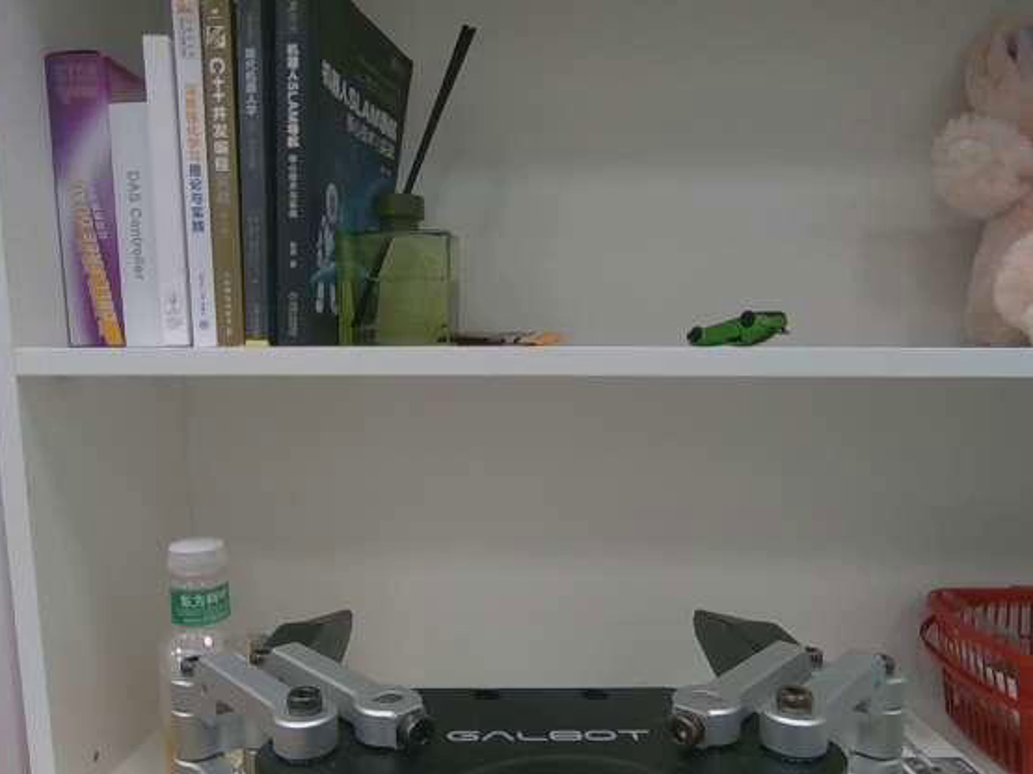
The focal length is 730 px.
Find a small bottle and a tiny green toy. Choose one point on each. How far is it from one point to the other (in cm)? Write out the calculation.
Small bottle: pixel (399, 270), depth: about 57.4 cm
Tiny green toy: pixel (754, 326), depth: about 57.6 cm
Gap in the image plane: about 28.3 cm
Depth gap = 57.6 - 57.4 = 0.2 cm
Total distance = sqrt(gap in the image plane^2 + depth gap^2) = sqrt(28.3^2 + 0.2^2) = 28.3 cm
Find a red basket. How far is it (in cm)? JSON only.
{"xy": [1011, 696], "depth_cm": 57.5}
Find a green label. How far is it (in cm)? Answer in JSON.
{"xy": [192, 605], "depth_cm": 52.8}
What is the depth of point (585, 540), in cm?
72.9
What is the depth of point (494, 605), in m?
0.743
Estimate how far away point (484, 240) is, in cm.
69.2
